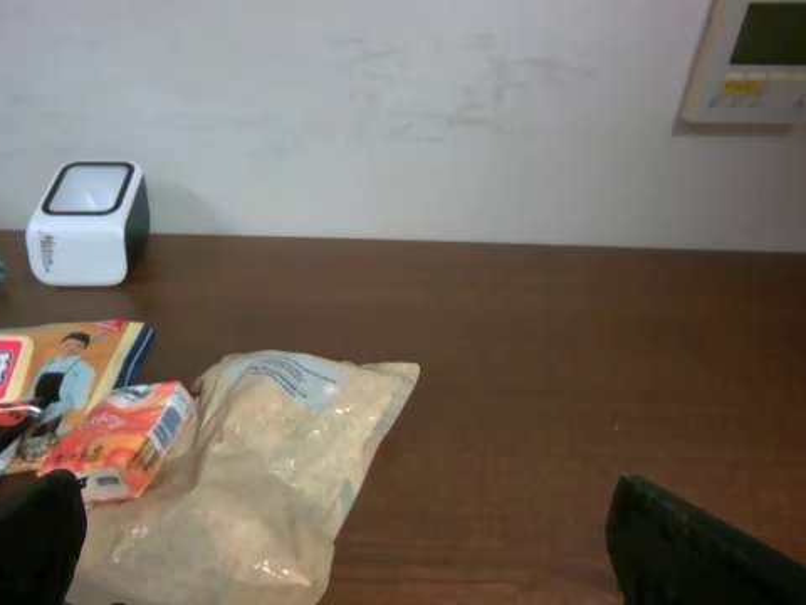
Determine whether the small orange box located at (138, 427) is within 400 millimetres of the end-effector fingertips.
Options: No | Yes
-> Yes
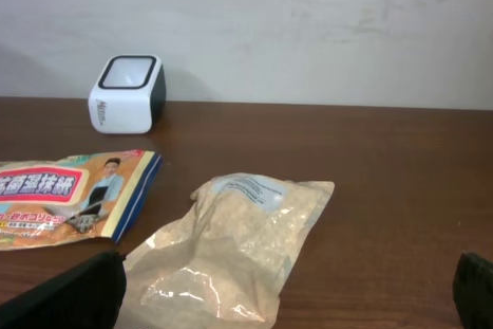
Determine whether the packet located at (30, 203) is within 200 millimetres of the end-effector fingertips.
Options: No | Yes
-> No
